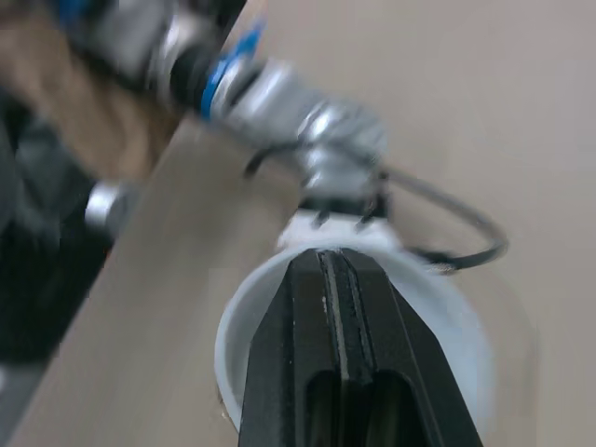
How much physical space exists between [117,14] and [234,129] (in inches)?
4.60

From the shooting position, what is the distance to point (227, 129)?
26.5 cm

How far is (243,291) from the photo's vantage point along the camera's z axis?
9.8 cm

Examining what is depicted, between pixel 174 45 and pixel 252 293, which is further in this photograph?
pixel 174 45

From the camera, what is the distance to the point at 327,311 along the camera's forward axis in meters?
0.067

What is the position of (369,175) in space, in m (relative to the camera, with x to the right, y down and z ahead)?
(0.045, -0.030, 0.238)

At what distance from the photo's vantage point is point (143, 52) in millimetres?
267

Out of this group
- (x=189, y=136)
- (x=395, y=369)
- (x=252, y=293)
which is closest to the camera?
(x=395, y=369)

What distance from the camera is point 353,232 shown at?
0.210 m

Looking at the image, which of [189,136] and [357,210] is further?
[189,136]

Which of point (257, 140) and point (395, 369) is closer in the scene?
point (395, 369)

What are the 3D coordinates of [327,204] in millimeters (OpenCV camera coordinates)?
(17, -11, 226)

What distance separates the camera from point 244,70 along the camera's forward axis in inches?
9.76

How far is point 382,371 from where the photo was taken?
0.190ft

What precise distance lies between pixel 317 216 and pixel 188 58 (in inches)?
5.83

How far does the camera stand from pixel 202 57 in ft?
0.838

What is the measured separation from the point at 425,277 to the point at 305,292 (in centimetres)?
4.9

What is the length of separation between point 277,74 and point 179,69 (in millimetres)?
72

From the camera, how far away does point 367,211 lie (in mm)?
229

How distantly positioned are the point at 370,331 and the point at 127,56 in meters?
0.285

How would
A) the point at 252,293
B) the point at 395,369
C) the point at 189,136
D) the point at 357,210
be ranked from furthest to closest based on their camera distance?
1. the point at 189,136
2. the point at 357,210
3. the point at 252,293
4. the point at 395,369

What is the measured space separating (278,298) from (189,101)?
227 mm

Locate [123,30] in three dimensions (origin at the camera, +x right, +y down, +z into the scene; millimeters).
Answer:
(-127, -138, 263)
